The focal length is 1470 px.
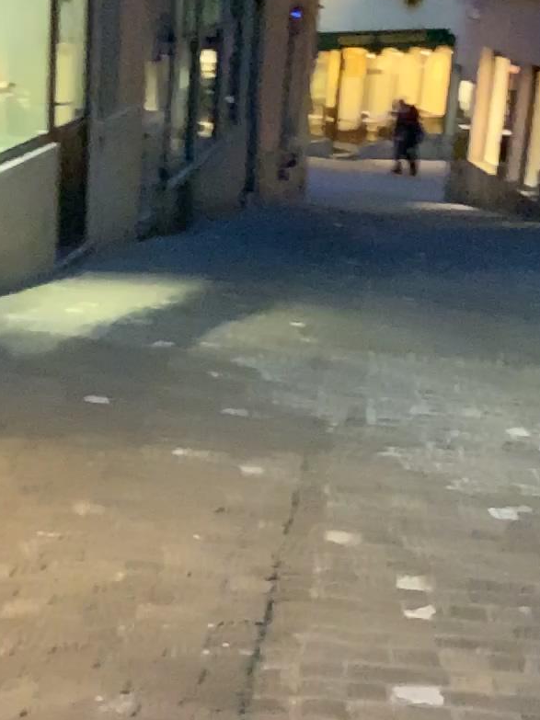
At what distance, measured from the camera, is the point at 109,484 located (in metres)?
4.52

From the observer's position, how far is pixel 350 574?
394 centimetres

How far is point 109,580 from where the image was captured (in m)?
3.69

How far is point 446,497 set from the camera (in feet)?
15.5

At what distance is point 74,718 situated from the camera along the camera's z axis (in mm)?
2900

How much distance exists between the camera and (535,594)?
3876 mm
